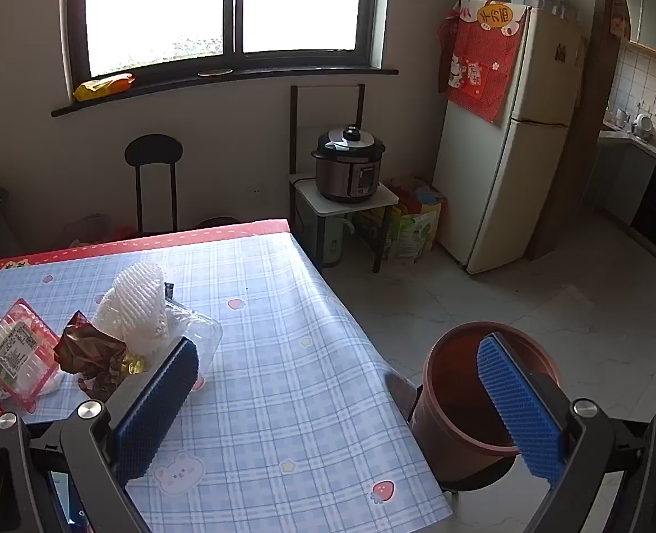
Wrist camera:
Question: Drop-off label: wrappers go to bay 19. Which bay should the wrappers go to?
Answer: Bay 19

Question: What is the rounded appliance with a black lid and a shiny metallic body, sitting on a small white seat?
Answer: It is an electric cooker, like a rice cooker or pressure cooker.

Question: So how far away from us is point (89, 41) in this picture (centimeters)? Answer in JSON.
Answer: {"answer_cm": 94.7}

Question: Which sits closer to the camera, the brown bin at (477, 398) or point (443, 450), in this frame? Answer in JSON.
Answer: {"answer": "point (443, 450)"}

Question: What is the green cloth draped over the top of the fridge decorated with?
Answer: The cloth over the fridge is red, not green, and it has cartoon-like figures on it.

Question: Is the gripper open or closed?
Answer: It is open.

